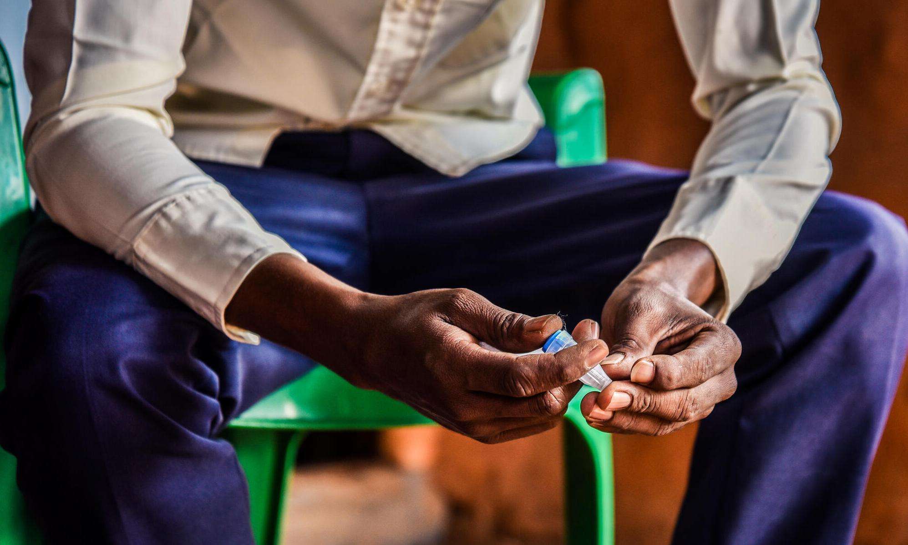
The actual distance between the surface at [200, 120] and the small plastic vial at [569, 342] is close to 45 centimetres.
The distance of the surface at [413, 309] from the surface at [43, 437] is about 24 centimetres.
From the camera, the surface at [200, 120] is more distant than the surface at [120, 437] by 26 centimetres.
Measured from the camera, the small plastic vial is 65 centimetres away.
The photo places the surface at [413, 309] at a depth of 68 centimetres.
